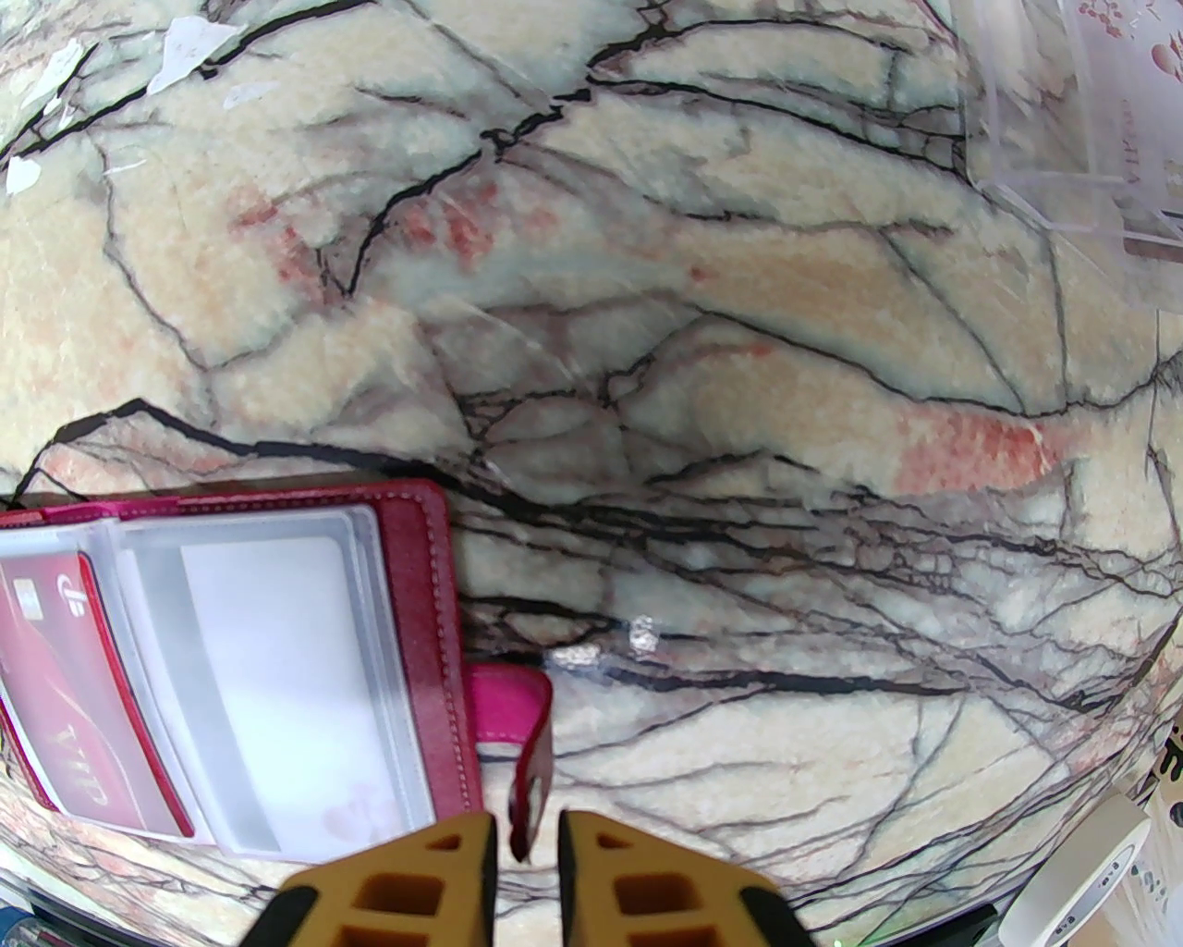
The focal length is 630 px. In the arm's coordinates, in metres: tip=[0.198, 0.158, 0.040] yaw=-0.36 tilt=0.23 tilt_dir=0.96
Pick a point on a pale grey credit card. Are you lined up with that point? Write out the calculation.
Pale grey credit card: at (270, 676)
Spot straight below the gripper: (533, 657)
Gap right in the picture: about -0.057 m
Gap up in the picture: about 0.000 m
Picture right, in the arm's axes = (cos(yaw), sin(yaw)) = (cos(-0.36), sin(-0.36)) = (0.936, -0.352)
Picture up, in the arm's axes = (-sin(yaw), cos(yaw)) = (0.352, 0.936)
Move = gap right * picture right + gap up * picture up = -0.057 * (0.936, -0.352) + 0.000 * (0.352, 0.936) = (-0.053, 0.020) m
Target = tip + move = (0.198, 0.158) + (-0.053, 0.020) = (0.145, 0.178) m
Length of the move = sqrt((-0.053)^2 + 0.020^2) = 0.057 m
Lined up (within 0.02 m)? 0.057 >= 0.02, so no
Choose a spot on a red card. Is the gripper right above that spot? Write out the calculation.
Red card: at (84, 704)
Spot straight below the gripper: (533, 657)
Gap right in the picture: about -0.117 m
Gap up in the picture: about -0.015 m
Picture right, in the arm's axes = (cos(yaw), sin(yaw)) = (cos(-0.36), sin(-0.36)) = (0.936, -0.352)
Picture up, in the arm's axes = (-sin(yaw), cos(yaw)) = (0.352, 0.936)
Move = gap right * picture right + gap up * picture up = -0.117 * (0.936, -0.352) + (-0.015) * (0.352, 0.936) = (-0.115, 0.027) m
Target = tip + move = (0.198, 0.158) + (-0.115, 0.027) = (0.083, 0.185) m
Length of the move = sqrt((-0.115)^2 + 0.027^2) = 0.118 m
Lined up (within 0.02 m)? 0.118 >= 0.02, so no
